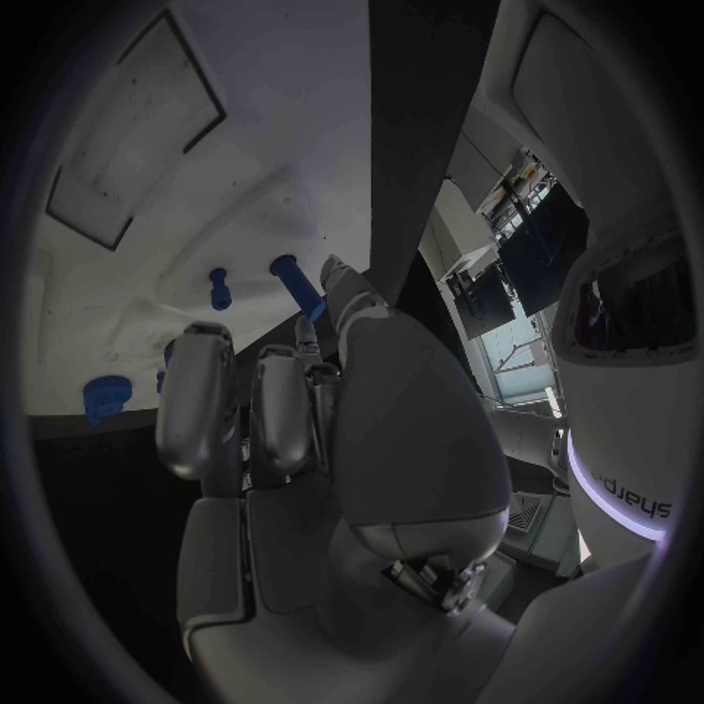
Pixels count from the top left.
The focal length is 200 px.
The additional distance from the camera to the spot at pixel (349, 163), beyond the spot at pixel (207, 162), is 1.7 inches.
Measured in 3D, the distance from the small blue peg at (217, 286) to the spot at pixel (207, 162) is 2.5 inches.
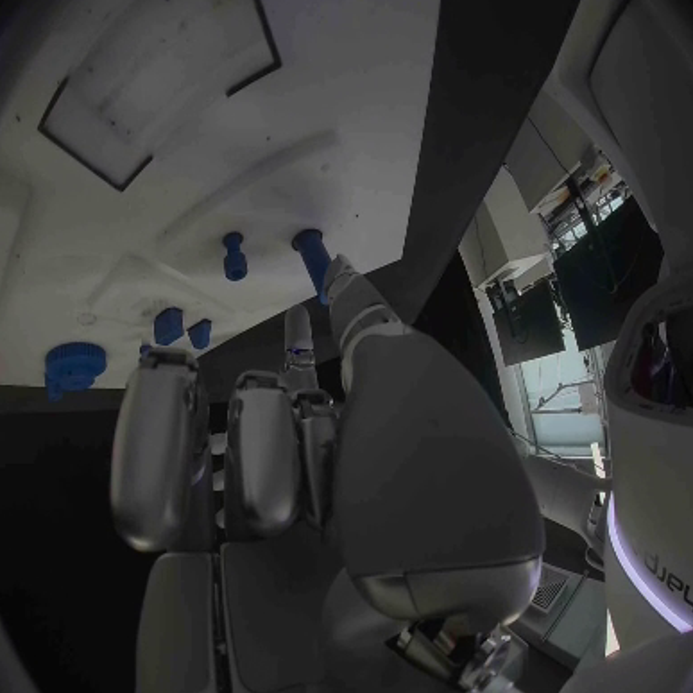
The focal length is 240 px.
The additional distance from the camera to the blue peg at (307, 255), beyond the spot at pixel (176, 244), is 1.5 inches.
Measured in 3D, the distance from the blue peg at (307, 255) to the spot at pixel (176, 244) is 3.1 inches.
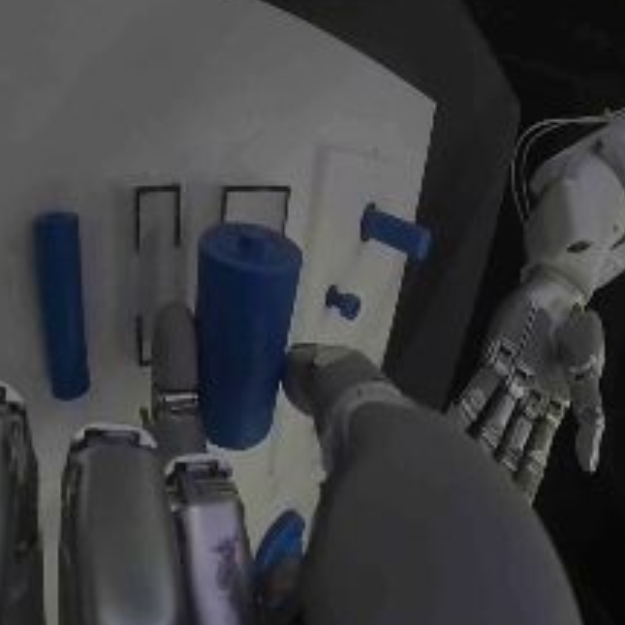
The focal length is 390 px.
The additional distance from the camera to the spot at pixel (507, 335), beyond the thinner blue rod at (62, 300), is 8.9 inches.
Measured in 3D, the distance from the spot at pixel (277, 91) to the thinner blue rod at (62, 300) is 4.8 inches.
